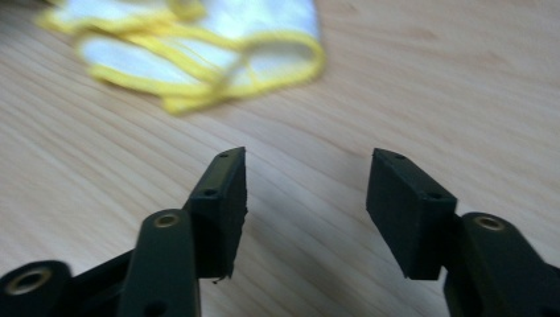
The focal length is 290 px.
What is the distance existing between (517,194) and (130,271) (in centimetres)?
14.1

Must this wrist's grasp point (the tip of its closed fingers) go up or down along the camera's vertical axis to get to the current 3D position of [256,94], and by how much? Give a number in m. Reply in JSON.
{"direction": "up", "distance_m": 0.039}

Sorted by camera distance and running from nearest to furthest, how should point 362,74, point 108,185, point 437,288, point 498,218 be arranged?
point 498,218 → point 437,288 → point 108,185 → point 362,74

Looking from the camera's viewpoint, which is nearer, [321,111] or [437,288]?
[437,288]

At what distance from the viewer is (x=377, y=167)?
0.293ft

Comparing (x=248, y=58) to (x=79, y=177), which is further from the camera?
(x=248, y=58)

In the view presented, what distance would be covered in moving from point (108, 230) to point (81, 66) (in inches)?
4.05

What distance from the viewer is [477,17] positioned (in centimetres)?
17.2

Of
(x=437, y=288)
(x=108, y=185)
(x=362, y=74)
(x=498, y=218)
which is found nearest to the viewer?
(x=498, y=218)

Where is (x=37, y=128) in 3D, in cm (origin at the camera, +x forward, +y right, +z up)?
(14.0, -11.9, 1.4)

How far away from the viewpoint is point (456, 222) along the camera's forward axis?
67 mm

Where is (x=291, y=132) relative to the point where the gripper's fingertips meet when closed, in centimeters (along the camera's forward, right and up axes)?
(2.3, -0.3, 1.8)

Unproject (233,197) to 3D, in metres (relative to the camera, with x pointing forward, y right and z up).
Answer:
(0.079, -0.013, -0.011)

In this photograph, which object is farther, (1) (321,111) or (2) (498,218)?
(1) (321,111)

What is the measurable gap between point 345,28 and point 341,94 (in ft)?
0.170

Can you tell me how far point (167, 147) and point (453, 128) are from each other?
134 millimetres

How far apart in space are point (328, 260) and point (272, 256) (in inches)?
0.81

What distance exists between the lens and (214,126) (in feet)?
0.453

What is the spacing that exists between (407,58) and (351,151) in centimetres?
7.0

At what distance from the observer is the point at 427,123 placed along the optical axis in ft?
0.444

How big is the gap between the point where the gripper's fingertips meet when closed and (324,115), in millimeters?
41

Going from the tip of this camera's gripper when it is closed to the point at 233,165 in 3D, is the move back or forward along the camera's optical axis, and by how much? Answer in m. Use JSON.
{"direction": "back", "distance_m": 0.028}

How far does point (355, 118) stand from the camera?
0.138 metres

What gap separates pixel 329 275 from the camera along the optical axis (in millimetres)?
104

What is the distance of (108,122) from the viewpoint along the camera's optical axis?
0.463 ft

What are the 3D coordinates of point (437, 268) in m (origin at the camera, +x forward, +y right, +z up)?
(0.072, 0.040, -0.028)

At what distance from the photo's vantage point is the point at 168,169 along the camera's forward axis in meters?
0.127
